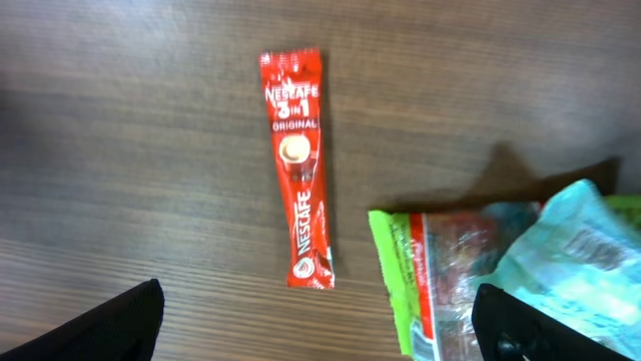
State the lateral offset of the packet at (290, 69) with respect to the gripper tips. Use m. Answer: 0.015 metres left
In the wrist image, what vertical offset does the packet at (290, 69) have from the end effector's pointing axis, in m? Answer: 0.052 metres up
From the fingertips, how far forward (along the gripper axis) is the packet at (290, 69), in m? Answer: 0.110 metres
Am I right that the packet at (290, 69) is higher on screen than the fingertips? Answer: yes
